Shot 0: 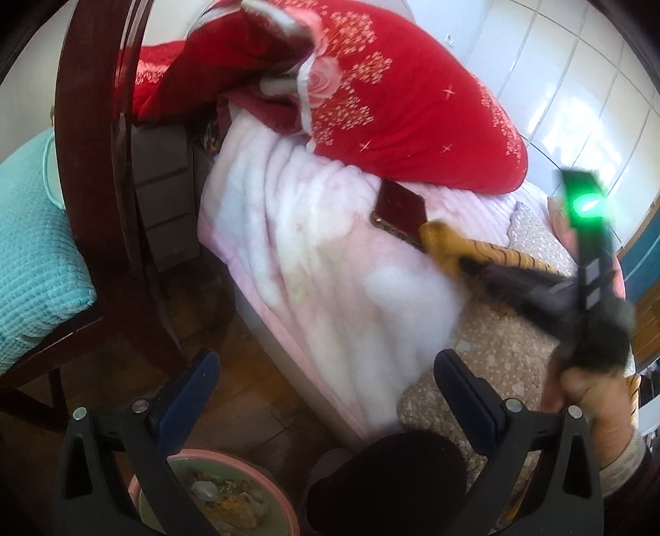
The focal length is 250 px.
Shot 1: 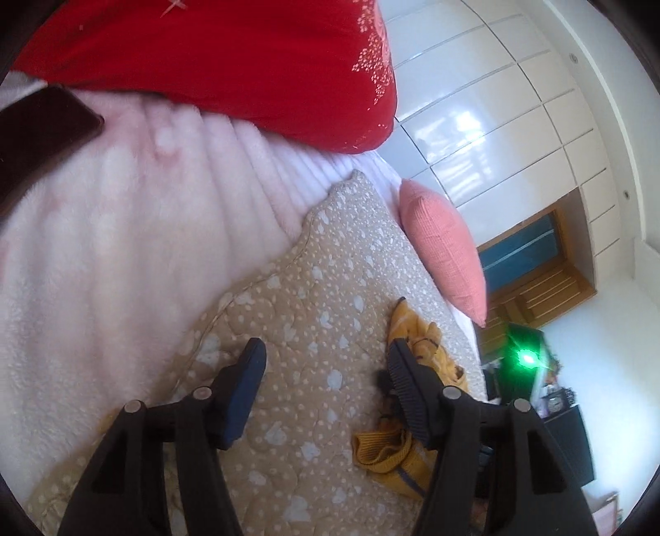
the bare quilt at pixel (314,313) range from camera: 0.185 metres
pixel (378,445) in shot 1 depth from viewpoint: 0.158 metres
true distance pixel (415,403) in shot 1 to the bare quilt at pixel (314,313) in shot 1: 0.113 metres
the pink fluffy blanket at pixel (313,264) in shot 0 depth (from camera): 0.293 metres
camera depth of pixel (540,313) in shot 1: 2.118 metres
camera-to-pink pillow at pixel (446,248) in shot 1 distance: 0.568 metres
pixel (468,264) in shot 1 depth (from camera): 0.595 metres
